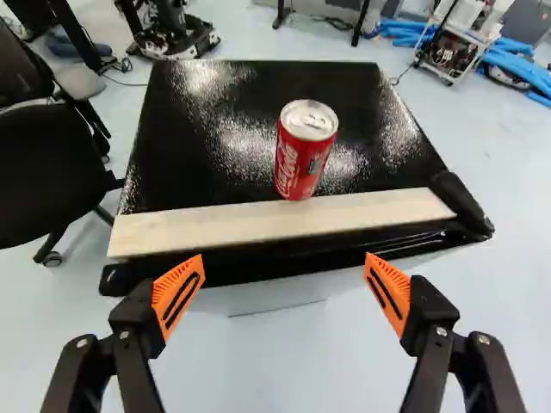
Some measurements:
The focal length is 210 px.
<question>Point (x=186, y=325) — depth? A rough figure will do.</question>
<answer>0.87 m</answer>
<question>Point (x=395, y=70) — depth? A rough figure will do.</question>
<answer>2.15 m</answer>
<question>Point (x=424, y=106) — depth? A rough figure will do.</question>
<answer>1.88 m</answer>
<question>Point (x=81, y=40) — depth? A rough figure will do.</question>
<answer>1.40 m</answer>
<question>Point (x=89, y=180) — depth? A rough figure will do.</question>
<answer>0.62 m</answer>
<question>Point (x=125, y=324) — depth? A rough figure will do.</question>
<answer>0.10 m</answer>
